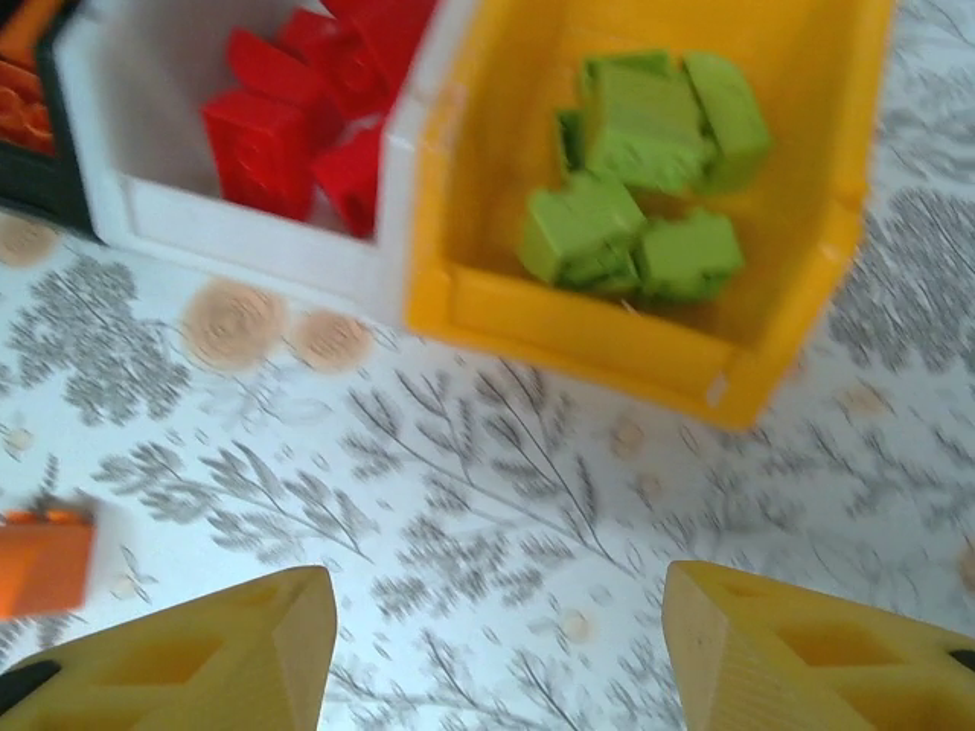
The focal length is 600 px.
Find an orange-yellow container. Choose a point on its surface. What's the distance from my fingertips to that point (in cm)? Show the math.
Where the fingertips would meet: at (499, 591), depth ≈ 9.3 cm
Orange-yellow container: at (712, 361), depth ≈ 18.2 cm
Forward = object depth - fingertip depth = 18.2 - 9.3 = 8.9 cm
Right of the fingertips ≈ 6.6 cm
Down from the fingertips ≈ -3.7 cm
Total distance = √(forward² + right² + down²) = √(8.9² + 6.6² + (-3.7)²) = 11.7 cm
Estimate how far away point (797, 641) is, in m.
0.071
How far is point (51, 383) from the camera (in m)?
0.234
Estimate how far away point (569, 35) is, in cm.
25.4
